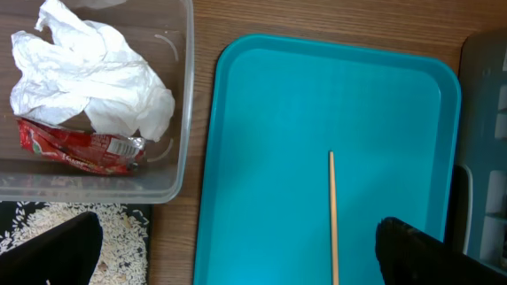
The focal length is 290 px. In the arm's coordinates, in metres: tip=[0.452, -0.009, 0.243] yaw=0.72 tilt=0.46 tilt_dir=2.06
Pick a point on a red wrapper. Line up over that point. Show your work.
Red wrapper: at (100, 153)
Spot straight below the gripper: (215, 153)
Error right in the image ~ -0.123 m
Error up in the image ~ 0.002 m
Image right, in the arm's axes = (cos(yaw), sin(yaw)) = (cos(0.72), sin(0.72)) = (0.752, 0.659)
Image up, in the arm's axes = (-sin(yaw), cos(yaw)) = (-0.659, 0.752)
Move = error right * image right + error up * image up = -0.123 * (0.752, 0.659) + 0.002 * (-0.659, 0.752) = (-0.094, -0.080) m
Goal = tip + move = (0.452, -0.009) + (-0.094, -0.080) = (0.358, -0.089) m
Length of the move = sqrt((-0.094)**2 + (-0.080)**2) = 0.123 m
Lined up before moving (within 0.02 m)? 0.123 >= 0.02, so no
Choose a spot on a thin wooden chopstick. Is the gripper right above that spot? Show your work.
Thin wooden chopstick: at (332, 168)
Spot straight below the gripper: (215, 153)
Error right in the image ~ 0.143 m
Error up in the image ~ -0.019 m
Image right, in the arm's axes = (cos(yaw), sin(yaw)) = (cos(0.72), sin(0.72)) = (0.752, 0.659)
Image up, in the arm's axes = (-sin(yaw), cos(yaw)) = (-0.659, 0.752)
Move = error right * image right + error up * image up = 0.143 * (0.752, 0.659) + (-0.019) * (-0.659, 0.752) = (0.120, 0.080) m
Goal = tip + move = (0.452, -0.009) + (0.120, 0.080) = (0.572, 0.071) m
Length of the move = sqrt(0.120**2 + 0.080**2) = 0.144 m
Lined up (within 0.02 m)? 0.144 >= 0.02, so no
